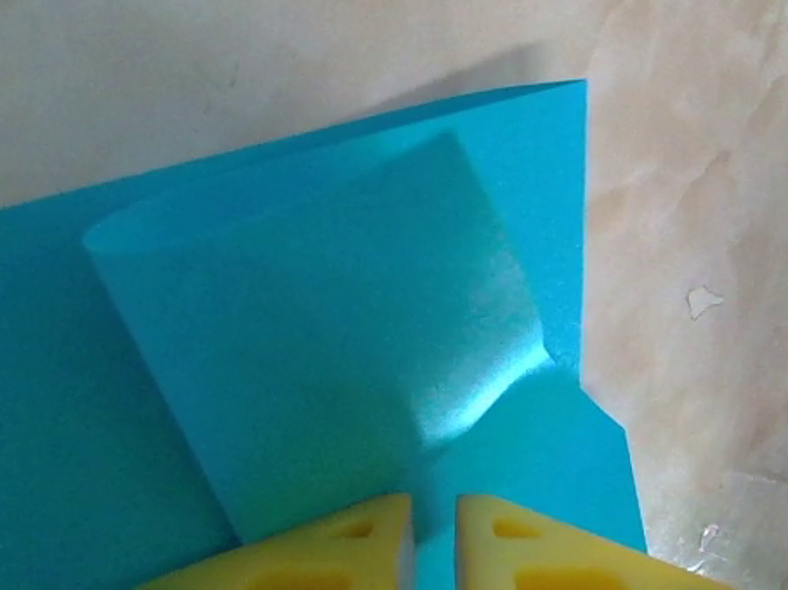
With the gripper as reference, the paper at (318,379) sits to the left.
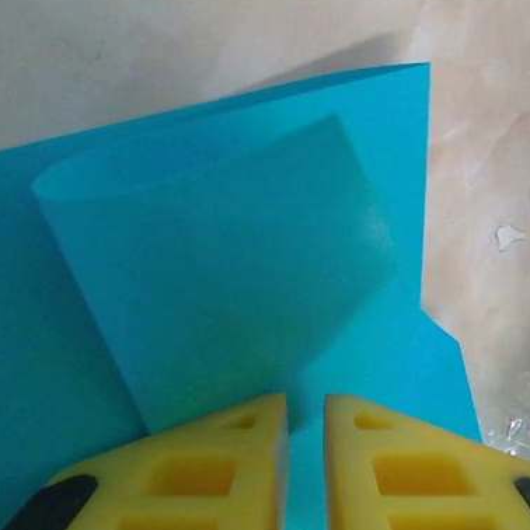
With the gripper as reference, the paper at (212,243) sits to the left.
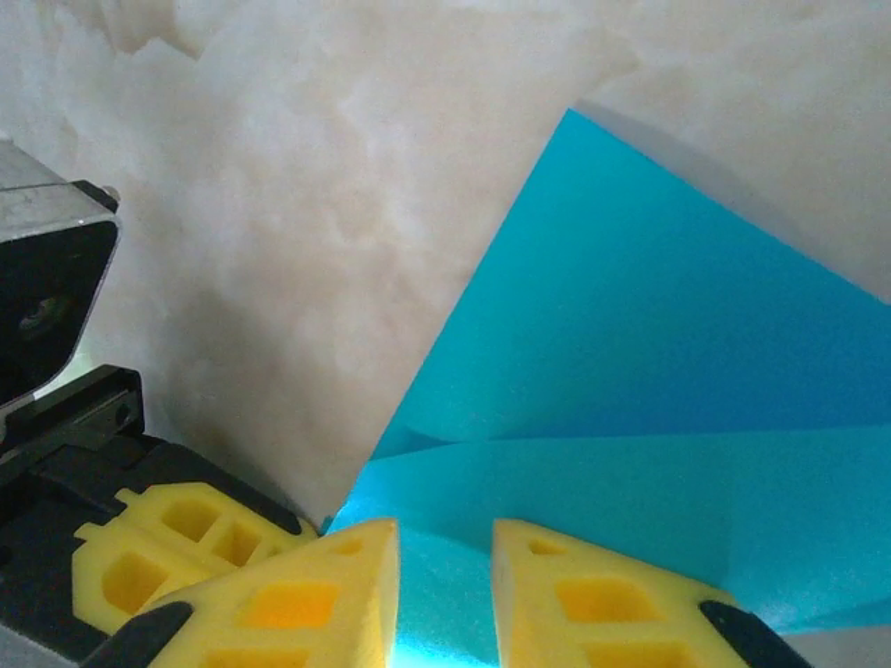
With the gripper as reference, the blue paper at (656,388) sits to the right.
